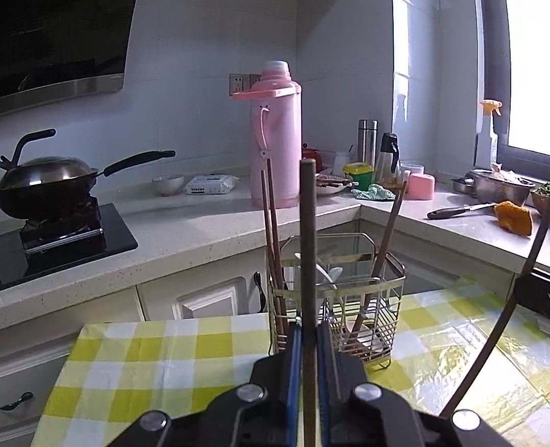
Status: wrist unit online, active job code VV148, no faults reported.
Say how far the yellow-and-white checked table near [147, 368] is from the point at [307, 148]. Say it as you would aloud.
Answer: one thousand eighty-one millimetres
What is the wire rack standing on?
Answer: It's standing on a table covered with a checked cloth.
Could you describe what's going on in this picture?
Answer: A gripper is holding a long thin stick upright in front of a wire utensil rack in a kitchen. Behind it, a light counter holds a pink thermos, bottles and other kitchen items, with a covered wok on the stove to the left. A window lets in bright light on the right.
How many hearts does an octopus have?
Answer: Three hearts.
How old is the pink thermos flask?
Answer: The photo can't tell.
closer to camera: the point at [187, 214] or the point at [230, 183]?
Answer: the point at [187, 214]
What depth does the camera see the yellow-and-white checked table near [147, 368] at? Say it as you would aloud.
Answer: three hundred ninety-one millimetres
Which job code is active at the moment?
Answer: The active job code is VV148.
